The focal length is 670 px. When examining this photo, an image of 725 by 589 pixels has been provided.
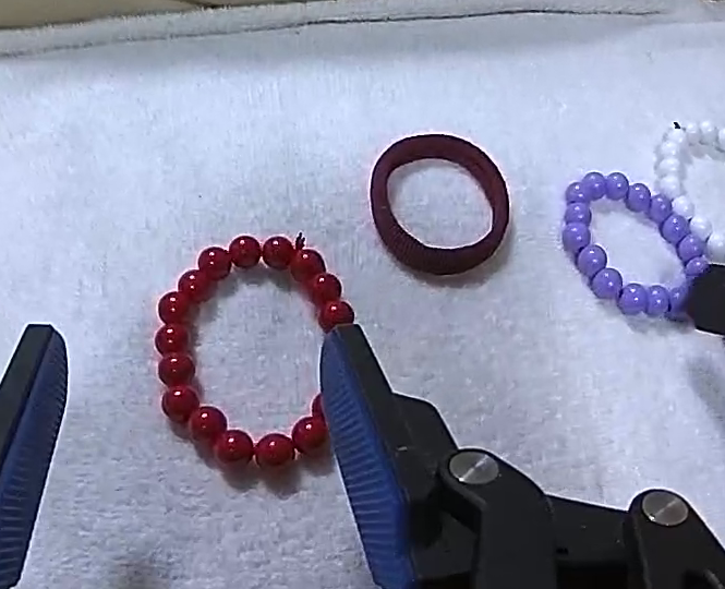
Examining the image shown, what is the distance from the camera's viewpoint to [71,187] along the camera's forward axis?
0.658 feet

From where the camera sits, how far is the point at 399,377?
17.8 centimetres

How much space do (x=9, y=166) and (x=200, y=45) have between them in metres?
0.09

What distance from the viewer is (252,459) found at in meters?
0.16

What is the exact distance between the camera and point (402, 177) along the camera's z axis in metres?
0.22

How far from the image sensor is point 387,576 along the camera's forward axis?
0.08 meters

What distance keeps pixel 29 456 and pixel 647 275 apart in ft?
0.63

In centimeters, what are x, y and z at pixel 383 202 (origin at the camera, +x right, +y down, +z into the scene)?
(0.6, -2.8, 20.3)

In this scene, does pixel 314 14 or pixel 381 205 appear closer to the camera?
pixel 381 205

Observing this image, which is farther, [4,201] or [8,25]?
[8,25]

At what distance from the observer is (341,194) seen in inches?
8.33

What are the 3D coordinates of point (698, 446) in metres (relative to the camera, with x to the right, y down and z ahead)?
(0.102, 0.048, 0.179)

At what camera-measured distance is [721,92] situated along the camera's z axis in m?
0.28

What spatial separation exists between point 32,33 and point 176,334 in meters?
0.16

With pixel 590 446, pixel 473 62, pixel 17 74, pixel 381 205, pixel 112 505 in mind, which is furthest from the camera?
pixel 473 62

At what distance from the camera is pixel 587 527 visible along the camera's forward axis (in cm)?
8.0

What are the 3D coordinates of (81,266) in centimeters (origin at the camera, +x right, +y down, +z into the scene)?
(-8.2, -0.7, 18.5)

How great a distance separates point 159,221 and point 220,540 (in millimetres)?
99

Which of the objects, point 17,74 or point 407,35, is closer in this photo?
point 17,74

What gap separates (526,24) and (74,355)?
0.775ft

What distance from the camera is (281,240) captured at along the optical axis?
19.1 centimetres

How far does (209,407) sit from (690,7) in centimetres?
32.3

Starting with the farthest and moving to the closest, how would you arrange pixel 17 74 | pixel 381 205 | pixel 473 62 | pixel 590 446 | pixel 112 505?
pixel 473 62, pixel 17 74, pixel 381 205, pixel 590 446, pixel 112 505
